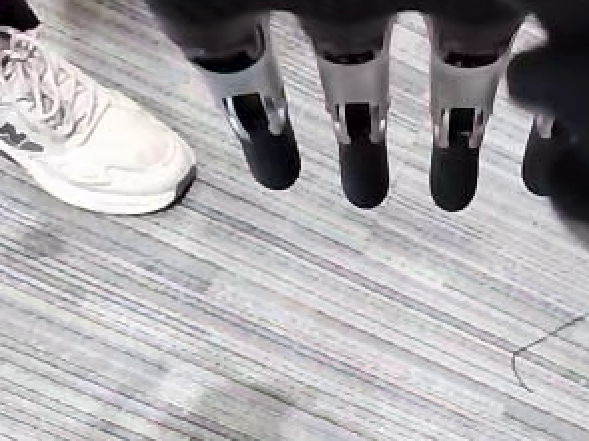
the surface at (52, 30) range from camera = 730 millimeters
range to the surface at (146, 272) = 616 millimeters
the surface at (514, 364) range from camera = 569 millimeters
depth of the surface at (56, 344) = 589 millimeters
